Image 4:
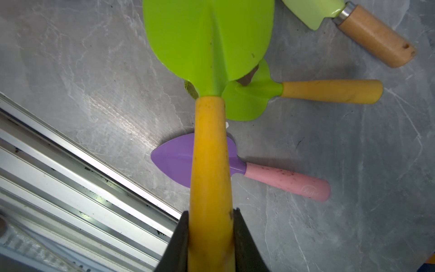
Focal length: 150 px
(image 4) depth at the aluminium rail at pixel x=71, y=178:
0.185 m
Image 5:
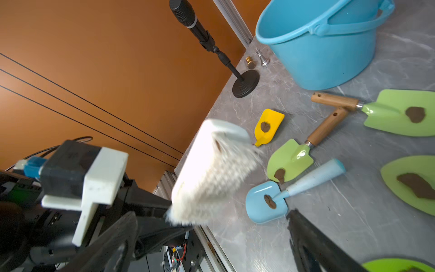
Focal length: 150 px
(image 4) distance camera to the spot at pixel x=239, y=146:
0.199 m
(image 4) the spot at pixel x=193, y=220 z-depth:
0.071 m
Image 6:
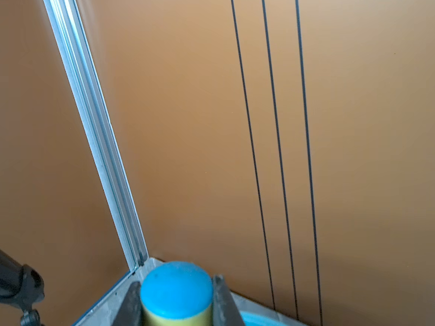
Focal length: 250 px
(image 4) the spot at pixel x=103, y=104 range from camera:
0.169 m
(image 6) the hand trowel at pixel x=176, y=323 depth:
0.071 m
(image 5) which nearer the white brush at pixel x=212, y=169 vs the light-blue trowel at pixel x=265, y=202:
The white brush
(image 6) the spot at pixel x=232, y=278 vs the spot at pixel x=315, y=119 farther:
The spot at pixel x=232, y=278
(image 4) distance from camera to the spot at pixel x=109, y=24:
0.155 m
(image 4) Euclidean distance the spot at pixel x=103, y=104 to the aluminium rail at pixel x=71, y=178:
0.097 m
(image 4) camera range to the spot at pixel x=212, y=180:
0.069 m
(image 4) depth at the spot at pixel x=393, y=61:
0.168 m
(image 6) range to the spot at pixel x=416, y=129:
0.275 m
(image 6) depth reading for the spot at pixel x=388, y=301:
0.356 m
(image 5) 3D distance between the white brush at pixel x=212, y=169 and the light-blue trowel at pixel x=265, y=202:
0.294 m
